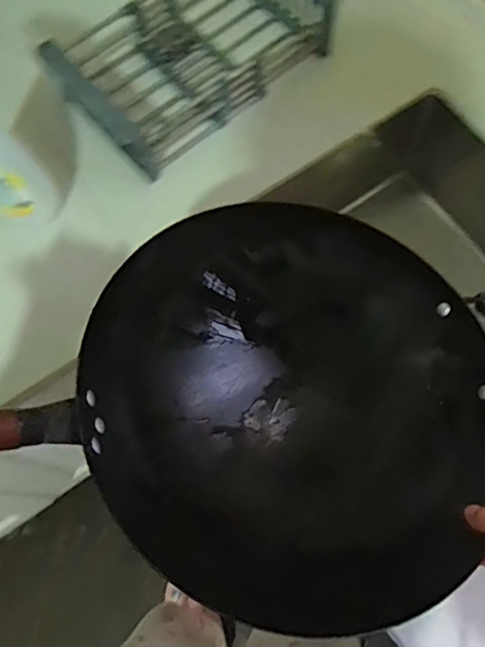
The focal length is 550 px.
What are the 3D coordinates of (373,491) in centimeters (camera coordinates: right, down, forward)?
(11.5, 14.6, 48.4)

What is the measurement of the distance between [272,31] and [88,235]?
1.370 ft

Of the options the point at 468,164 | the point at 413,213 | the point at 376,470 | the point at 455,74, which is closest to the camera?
the point at 376,470

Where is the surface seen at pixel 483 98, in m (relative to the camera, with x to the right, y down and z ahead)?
(0.335, -0.312, 0.749)

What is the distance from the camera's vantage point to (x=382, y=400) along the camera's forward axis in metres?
0.536

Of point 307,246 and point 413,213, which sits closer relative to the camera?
point 307,246

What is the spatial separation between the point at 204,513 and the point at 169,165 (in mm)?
451

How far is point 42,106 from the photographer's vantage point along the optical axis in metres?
0.750

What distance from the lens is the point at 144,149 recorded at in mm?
672

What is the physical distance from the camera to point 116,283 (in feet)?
1.460

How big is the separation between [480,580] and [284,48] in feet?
2.221

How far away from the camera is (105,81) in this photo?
76.0cm

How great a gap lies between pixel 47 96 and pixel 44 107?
0.049 feet

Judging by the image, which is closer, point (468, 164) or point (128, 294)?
point (128, 294)

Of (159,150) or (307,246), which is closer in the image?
(307,246)

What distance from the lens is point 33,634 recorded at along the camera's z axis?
49.38 inches

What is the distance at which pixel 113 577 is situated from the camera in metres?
1.289

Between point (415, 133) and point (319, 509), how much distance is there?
1.956 feet

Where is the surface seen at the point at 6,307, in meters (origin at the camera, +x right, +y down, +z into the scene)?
(-0.276, -0.019, 0.658)

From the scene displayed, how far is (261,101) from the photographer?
0.745 m

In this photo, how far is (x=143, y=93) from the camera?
760 mm

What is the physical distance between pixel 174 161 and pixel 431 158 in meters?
0.512

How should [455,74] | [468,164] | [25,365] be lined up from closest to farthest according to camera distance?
[25,365] < [455,74] < [468,164]
